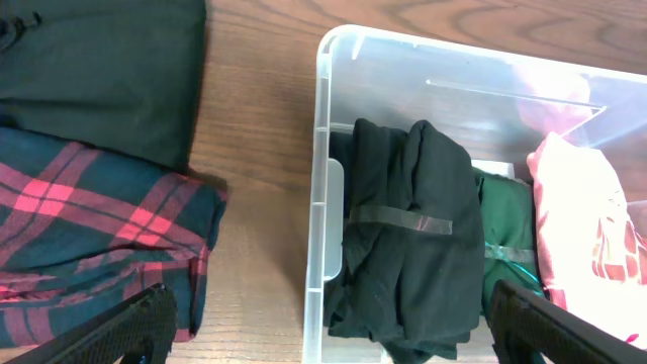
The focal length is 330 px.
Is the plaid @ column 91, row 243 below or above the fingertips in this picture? above
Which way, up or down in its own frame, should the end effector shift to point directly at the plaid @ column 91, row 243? down
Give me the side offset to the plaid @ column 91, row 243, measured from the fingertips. 176 millimetres to the left
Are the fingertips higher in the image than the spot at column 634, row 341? yes
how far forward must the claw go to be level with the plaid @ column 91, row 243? 129 millimetres
